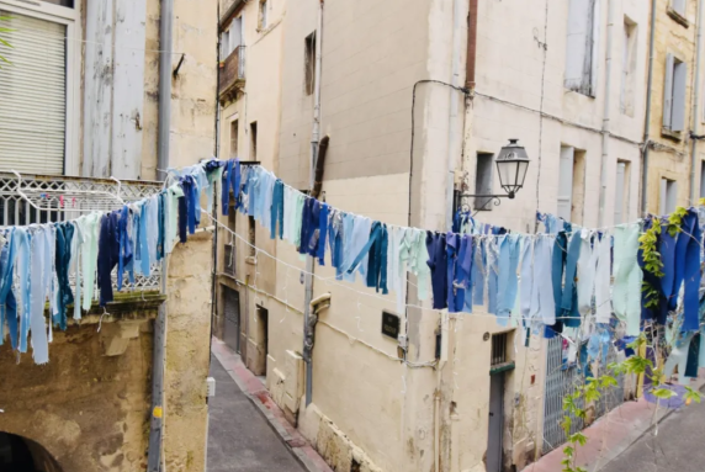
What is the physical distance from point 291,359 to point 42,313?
1195cm

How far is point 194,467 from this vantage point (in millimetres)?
6686

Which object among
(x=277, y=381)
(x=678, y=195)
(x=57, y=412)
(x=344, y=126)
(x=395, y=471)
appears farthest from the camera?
(x=678, y=195)

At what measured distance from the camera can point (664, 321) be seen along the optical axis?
232 inches

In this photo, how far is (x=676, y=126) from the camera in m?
20.8

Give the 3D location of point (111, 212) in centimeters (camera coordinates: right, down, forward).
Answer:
(-185, -18, 456)

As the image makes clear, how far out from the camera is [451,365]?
38.1 feet

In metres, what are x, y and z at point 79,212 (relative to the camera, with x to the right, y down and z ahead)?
(-2.43, -0.21, 5.25)

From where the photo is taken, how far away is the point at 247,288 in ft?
65.0

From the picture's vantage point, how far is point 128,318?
5.78m

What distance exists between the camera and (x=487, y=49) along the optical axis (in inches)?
487

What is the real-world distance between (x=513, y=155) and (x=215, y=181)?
5269 mm

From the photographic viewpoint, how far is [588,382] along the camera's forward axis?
5.16 m

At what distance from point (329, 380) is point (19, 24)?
1022 centimetres

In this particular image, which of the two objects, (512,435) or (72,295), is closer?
(72,295)

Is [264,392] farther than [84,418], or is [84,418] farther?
[264,392]

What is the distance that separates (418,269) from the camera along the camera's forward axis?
6.40 m

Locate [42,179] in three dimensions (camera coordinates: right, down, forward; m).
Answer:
(-2.58, -0.48, 4.86)

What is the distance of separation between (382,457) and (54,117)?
8.78 metres

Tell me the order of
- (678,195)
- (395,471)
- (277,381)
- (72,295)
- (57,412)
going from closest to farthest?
(72,295) → (57,412) → (395,471) → (277,381) → (678,195)

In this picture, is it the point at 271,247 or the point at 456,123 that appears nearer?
the point at 456,123

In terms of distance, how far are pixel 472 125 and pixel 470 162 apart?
66 centimetres

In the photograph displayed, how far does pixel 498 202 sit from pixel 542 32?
3928 millimetres
